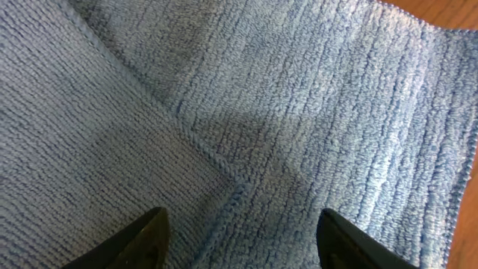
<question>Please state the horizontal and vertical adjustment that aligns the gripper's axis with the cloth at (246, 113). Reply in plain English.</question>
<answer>The in-plane displacement from the gripper axis to the cloth at (246, 113) amounts to 0.4 centimeters right and 3.2 centimeters up.</answer>
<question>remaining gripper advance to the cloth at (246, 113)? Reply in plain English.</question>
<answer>The approach depth from the fingertips to the cloth at (246, 113) is about 3.4 centimeters.</answer>
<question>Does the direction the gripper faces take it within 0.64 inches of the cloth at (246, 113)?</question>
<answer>No.</answer>
